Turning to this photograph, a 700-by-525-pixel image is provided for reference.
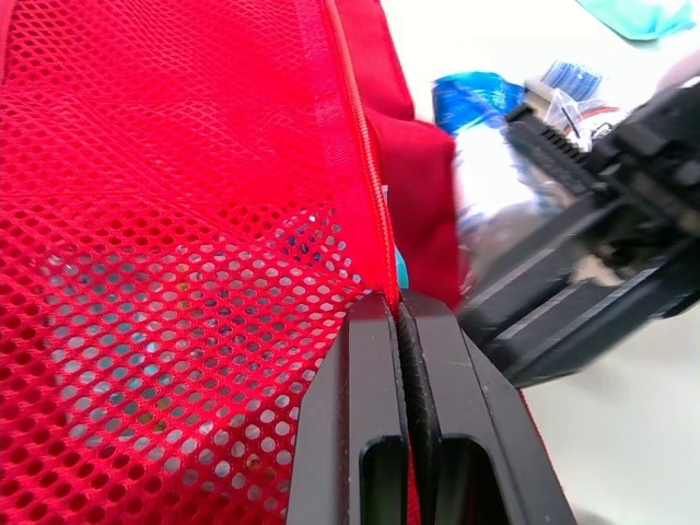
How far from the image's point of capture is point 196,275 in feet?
0.366

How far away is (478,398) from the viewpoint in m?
0.063

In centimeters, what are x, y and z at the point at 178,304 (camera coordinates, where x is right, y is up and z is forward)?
(-4.3, -1.0, 10.7)

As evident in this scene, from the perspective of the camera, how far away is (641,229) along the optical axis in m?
0.107

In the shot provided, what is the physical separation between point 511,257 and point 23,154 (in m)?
0.140

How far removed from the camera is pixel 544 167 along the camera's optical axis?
5.28 inches

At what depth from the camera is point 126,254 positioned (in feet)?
0.366

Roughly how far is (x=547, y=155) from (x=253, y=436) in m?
0.118

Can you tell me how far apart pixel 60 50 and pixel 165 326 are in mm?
115

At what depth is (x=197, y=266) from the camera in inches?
4.44

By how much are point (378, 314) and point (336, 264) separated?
4.0cm

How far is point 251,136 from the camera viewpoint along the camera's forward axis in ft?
0.454

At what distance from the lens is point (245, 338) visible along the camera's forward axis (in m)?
0.106

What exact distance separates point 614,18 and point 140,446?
0.365 metres

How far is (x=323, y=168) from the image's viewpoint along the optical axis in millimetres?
134

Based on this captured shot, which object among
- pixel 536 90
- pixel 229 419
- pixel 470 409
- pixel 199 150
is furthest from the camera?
pixel 536 90

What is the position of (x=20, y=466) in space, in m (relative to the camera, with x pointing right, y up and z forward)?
(-0.064, -0.040, 0.083)

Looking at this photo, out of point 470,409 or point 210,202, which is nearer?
point 470,409

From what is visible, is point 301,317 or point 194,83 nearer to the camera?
point 301,317

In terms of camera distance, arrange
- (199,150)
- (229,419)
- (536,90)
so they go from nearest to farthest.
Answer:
(229,419)
(199,150)
(536,90)

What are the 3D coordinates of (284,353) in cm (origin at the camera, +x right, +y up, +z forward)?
(-1.6, -2.2, 10.4)

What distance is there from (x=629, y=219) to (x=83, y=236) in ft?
0.463

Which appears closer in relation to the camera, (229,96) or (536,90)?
(229,96)
